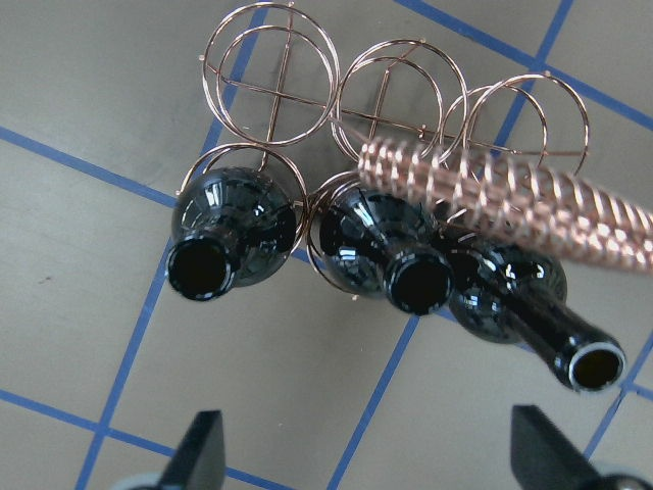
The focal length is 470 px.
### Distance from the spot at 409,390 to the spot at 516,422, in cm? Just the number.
34.4

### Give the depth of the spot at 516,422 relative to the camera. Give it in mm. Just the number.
141

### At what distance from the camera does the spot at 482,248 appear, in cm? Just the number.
29.3

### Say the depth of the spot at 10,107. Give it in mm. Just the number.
399

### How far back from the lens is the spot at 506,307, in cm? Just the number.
25.9

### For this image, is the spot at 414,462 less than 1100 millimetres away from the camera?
Yes.

